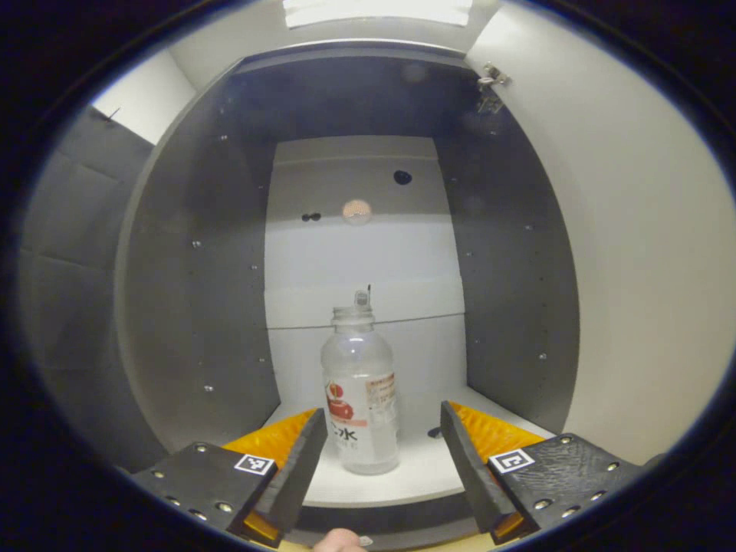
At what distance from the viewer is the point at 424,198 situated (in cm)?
47.0

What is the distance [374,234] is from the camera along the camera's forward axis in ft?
1.505

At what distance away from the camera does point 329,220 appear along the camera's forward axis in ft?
1.490

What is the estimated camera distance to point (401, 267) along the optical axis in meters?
0.450

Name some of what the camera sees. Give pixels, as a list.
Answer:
- cabinet door [644, 253]
- grey cabinet [192, 268]
- clear plastic bottle [360, 399]
- white shelf [414, 479]

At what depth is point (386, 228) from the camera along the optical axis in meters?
0.461

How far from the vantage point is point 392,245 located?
45.7cm

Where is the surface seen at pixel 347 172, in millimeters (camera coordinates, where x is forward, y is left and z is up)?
(466, 43, 242)

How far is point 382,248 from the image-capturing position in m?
0.456

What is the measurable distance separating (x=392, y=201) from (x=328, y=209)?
12.8 cm

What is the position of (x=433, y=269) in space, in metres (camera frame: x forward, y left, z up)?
(0.452, -0.124, 0.014)

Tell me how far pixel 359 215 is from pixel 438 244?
16.6 cm

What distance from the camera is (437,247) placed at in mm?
460
